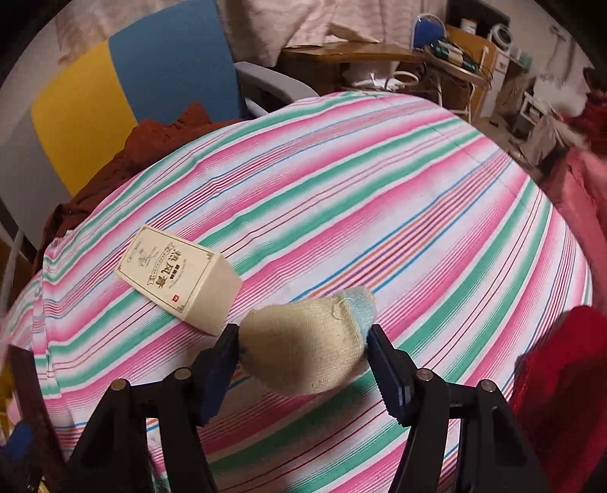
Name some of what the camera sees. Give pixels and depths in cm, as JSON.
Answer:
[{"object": "pale blue cuff", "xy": [362, 308], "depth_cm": 11.0}]

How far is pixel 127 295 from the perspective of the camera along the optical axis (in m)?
0.192

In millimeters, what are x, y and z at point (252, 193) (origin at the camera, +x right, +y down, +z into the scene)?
(-52, -76, 233)

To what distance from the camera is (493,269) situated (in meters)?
0.172

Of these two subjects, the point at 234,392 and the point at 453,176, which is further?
the point at 453,176

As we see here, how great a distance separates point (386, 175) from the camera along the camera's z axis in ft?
0.768

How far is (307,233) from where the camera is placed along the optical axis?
0.207 m

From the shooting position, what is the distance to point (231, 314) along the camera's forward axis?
178mm

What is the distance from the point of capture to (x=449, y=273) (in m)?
0.176

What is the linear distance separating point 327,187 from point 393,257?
9.9 cm

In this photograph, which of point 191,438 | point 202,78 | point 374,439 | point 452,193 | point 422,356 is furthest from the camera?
point 202,78

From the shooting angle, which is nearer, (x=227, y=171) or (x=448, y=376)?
(x=448, y=376)

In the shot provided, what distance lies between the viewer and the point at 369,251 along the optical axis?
0.193 m

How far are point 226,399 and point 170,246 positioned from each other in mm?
120

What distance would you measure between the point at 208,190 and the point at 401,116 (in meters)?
0.316

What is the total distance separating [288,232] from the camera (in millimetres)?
208

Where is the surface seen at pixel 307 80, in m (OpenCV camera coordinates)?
(0.017, -0.615, 0.596)

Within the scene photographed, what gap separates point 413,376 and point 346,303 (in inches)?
1.86
